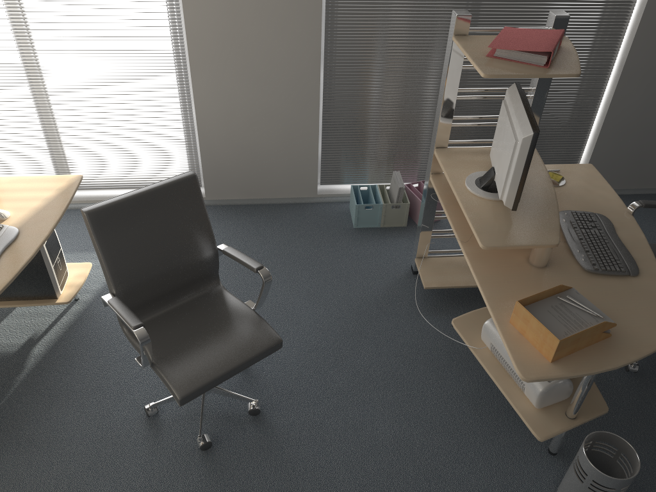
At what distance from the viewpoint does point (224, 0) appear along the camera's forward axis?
324 centimetres

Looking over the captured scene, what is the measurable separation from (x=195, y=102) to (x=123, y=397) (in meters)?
1.86

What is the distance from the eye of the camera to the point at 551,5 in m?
3.51

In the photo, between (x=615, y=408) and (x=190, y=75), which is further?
(x=190, y=75)

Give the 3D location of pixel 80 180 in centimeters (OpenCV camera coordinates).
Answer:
(-127, -34, 292)

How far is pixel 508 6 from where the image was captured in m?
3.49

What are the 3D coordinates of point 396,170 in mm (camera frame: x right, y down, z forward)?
(502, -549, 4145)

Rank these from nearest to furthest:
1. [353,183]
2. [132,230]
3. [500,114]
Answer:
[132,230] < [500,114] < [353,183]

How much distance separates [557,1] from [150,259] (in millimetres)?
2889

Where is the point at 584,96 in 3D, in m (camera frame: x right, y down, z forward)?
(1.77, -1.03, 3.92)

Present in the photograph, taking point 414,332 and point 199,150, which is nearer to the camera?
point 414,332

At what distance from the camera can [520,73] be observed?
2.27 meters

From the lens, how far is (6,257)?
2.42m

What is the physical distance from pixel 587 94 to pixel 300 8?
6.78ft

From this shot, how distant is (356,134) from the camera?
3928 millimetres

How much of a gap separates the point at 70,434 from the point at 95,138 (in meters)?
2.00

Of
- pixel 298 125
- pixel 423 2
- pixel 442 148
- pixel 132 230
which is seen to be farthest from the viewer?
pixel 298 125

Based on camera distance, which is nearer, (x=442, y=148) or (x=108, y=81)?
(x=442, y=148)

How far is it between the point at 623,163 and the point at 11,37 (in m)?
4.19

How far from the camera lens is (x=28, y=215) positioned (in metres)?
2.66

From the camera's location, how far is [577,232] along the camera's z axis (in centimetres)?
266

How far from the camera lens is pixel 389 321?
10.5 ft

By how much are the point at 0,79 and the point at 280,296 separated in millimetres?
2160
